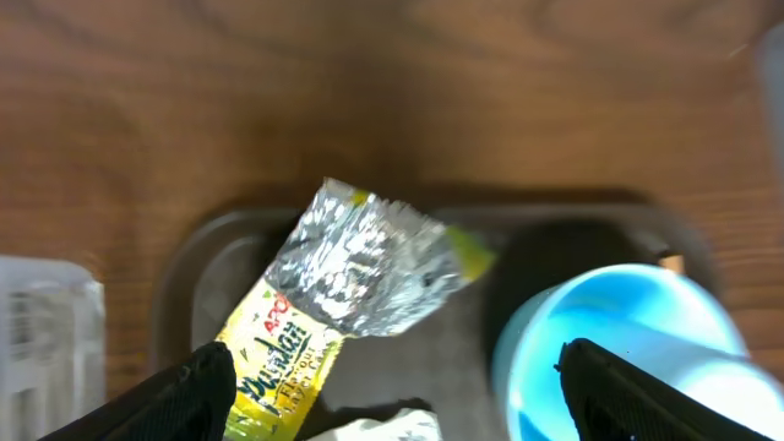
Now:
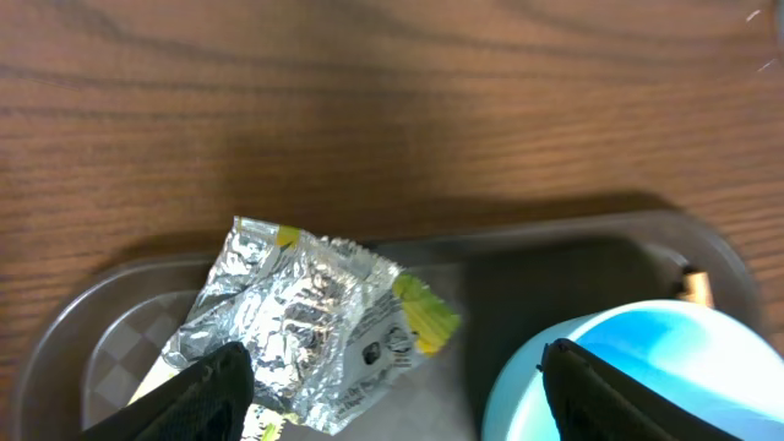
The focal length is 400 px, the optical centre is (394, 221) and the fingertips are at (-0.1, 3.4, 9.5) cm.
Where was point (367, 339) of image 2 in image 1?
[424, 269]
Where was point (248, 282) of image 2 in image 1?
[325, 230]
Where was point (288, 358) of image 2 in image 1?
[349, 293]
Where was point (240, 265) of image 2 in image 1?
[323, 216]
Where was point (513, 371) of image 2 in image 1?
[522, 312]
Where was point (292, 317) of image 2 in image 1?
[355, 262]
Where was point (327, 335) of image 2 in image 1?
[381, 277]
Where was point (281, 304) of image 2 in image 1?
[347, 251]
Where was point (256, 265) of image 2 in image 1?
[334, 217]
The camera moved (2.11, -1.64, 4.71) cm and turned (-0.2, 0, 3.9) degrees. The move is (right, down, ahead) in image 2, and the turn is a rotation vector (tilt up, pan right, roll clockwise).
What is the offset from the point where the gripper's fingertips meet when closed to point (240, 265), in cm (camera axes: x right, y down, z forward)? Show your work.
Same point in image 1: (323, 216)
Lens distortion: small
Without the rotation = (323, 216) rotated by (0.2, 0, -3.9) degrees = (323, 219)
Disparity in x = 323 - 240 = 83 px
Pixels from centre = 323 - 394 = -71 px
Depth = (focal length * move right - pixels from centre * move ahead) / disparity = (400 * 2.11 - (-71) * 4.71) / 83 = (844 - (-334.41)) / 83 = 1178.41 / 83 = 14.2 cm
Right of the camera = (x - centre x) * depth / focal length = (240 - 394) * 14.2 / 400 = -5.5 cm
Down from the camera = (y - centre y) * depth / focal length = (265 - 221) * 14.2 / 400 = 1.6 cm
From the fingertips = (right, down, depth) - fingertips = (-5.5, 1.6, 14.2) - (-0.1, 3.4, 9.5) = (-5.4, -1.8, 4.7) cm
Between the fingers? no
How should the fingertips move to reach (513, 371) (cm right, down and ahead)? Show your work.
Same point in image 1: (522, 312)
Lens distortion: small
Without the rotation = (522, 312) rotated by (0.2, 0, -3.9) degrees = (528, 302)
Disparity in y = 302 - 371 = -69 px
Pixels from centre = 302 - 221 = 81 px
Depth = (focal length * move down - pixels from centre * move ahead) / disparity = (400 * (-1.64) - 81 * 4.71) / (-69) = (-656 - 381.51) / (-69) = -1037.51 / (-69) = 15.0 cm
Right of the camera = (x - centre x) * depth / focal length = (513 - 394) * 15.0 / 400 = 4.5 cm
Down from the camera = (y - centre y) * depth / focal length = (371 - 221) * 15.0 / 400 = 5.6 cm
From the fingertips = (right, down, depth) - fingertips = (4.5, 5.6, 15.0) - (-0.1, 3.4, 9.5) = (4.6, 2.2, 5.5) cm
Between the fingers? no
